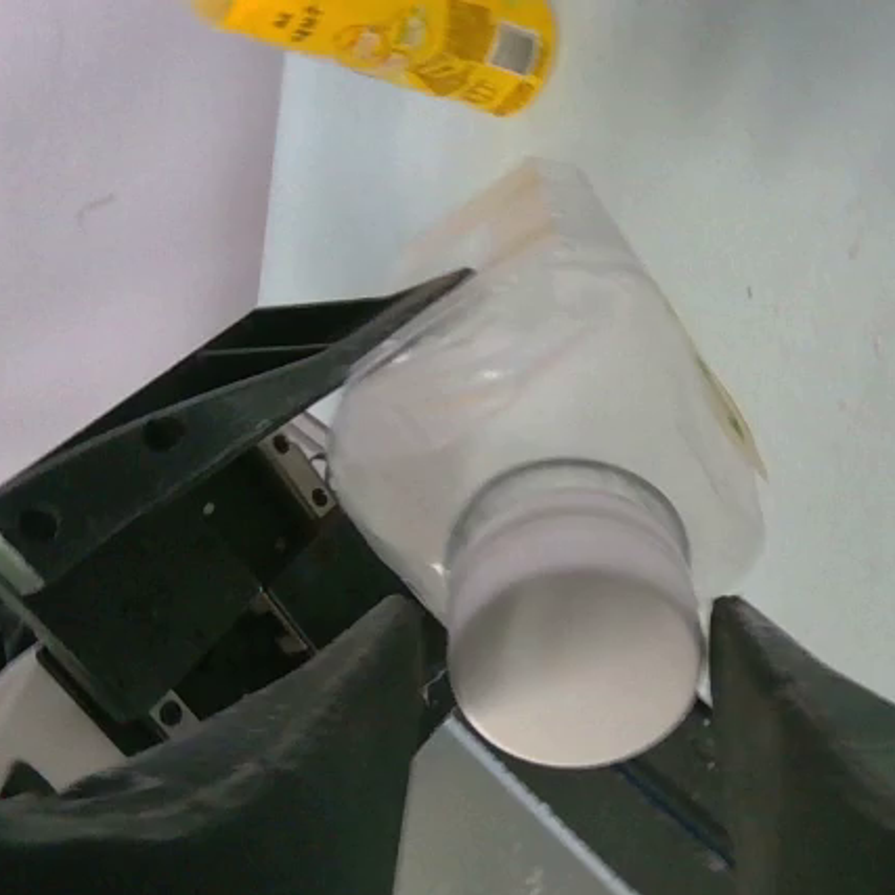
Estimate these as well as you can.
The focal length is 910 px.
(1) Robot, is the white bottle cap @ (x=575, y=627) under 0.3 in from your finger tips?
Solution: no
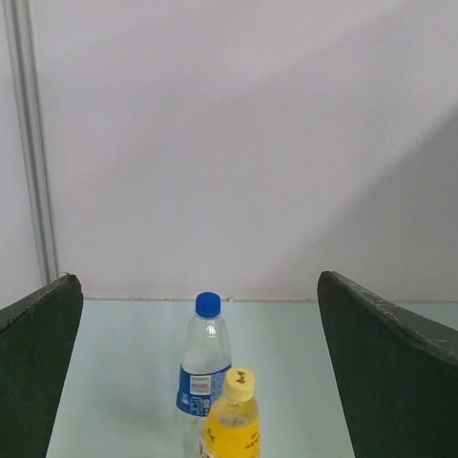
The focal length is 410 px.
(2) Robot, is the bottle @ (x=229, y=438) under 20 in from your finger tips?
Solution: yes
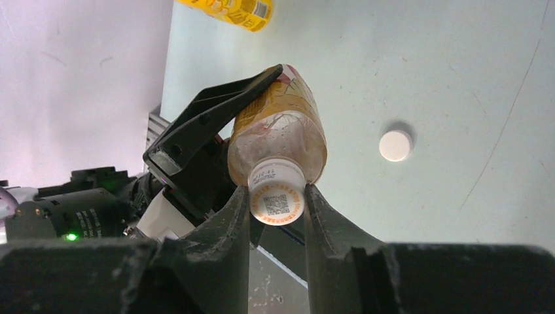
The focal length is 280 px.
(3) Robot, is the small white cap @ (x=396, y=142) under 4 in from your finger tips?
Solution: no
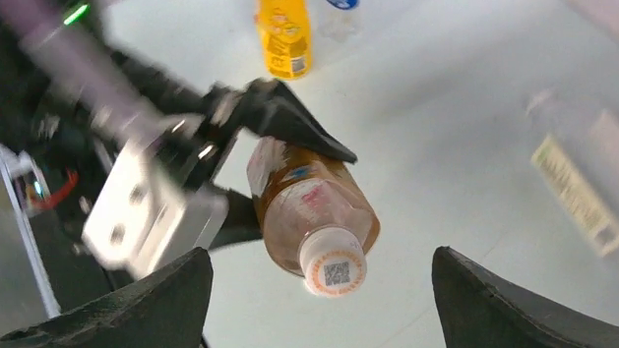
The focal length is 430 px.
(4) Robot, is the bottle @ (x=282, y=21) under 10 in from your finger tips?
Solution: no
